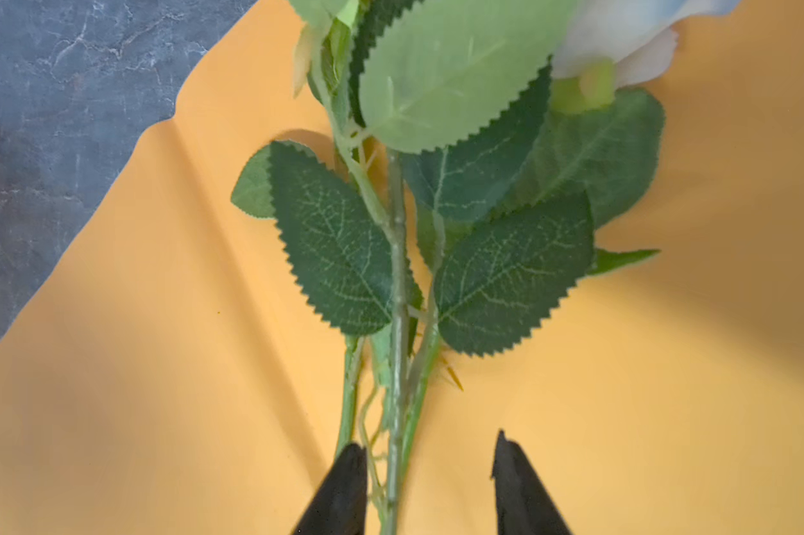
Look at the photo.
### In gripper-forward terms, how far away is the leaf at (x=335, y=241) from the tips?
Approx. 0.05 m.

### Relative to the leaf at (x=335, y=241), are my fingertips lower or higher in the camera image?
Lower.

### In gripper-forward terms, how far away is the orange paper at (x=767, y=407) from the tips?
Approx. 0.02 m.

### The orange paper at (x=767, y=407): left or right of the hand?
Right.

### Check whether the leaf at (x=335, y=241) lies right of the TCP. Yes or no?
No.

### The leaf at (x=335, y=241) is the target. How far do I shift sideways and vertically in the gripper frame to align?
Left by 0.02 m, up by 0.03 m.

